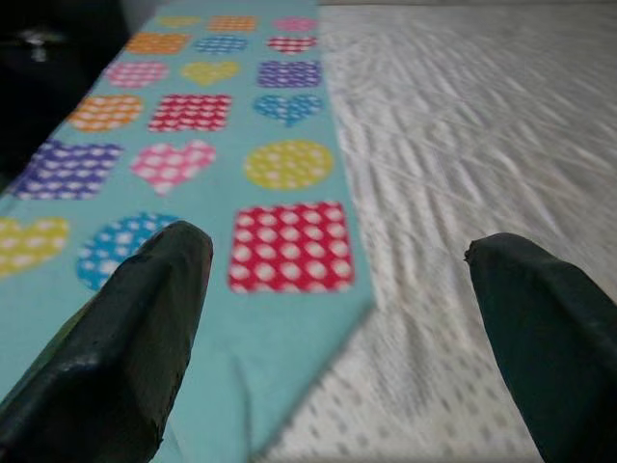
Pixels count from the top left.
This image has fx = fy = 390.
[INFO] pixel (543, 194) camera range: 525 millimetres.
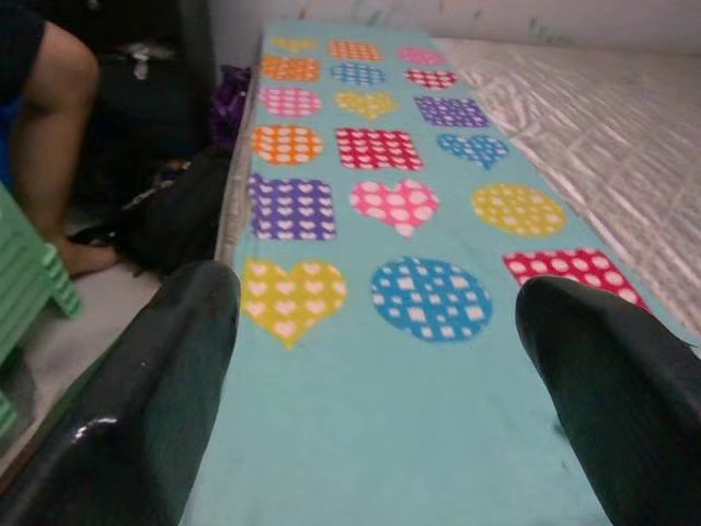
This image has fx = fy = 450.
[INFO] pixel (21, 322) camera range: 779 millimetres.
